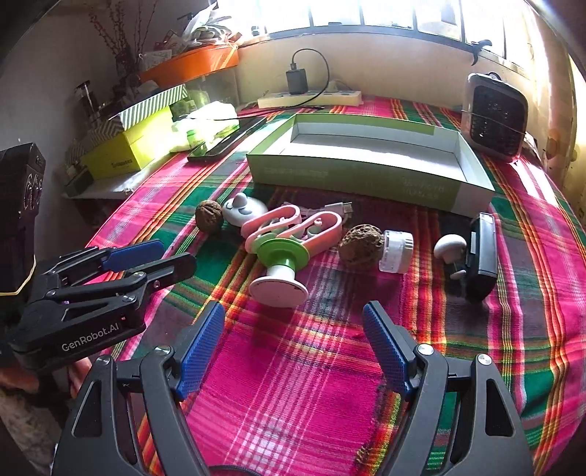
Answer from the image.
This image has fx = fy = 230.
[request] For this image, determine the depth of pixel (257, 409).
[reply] Close to 0.098 m.
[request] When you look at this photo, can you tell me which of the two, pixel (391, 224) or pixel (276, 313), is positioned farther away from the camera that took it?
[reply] Pixel (391, 224), by depth.
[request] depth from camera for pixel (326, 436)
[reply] Close to 0.083 m.
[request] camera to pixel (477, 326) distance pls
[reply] Maybe 0.102 m.
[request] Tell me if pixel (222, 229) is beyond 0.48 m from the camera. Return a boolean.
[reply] false
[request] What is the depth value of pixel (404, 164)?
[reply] That's 0.228 m.
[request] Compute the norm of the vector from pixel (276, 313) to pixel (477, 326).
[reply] Somewhere around 0.136 m.
